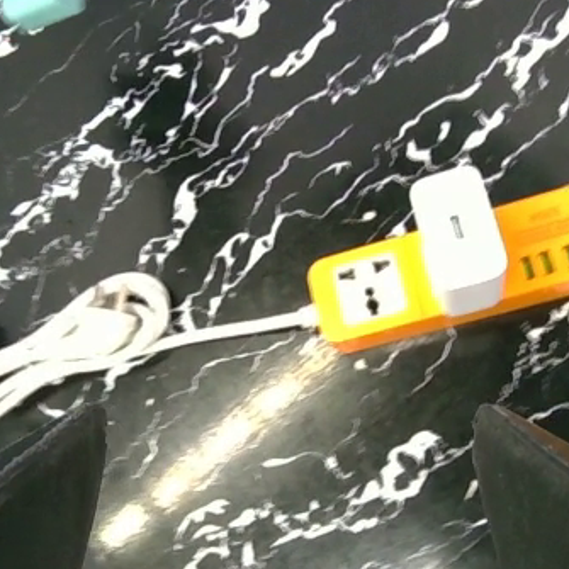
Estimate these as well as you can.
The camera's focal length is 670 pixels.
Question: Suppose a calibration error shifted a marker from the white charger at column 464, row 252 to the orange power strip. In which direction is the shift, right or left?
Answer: left

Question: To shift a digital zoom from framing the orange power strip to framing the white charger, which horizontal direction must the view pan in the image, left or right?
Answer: right

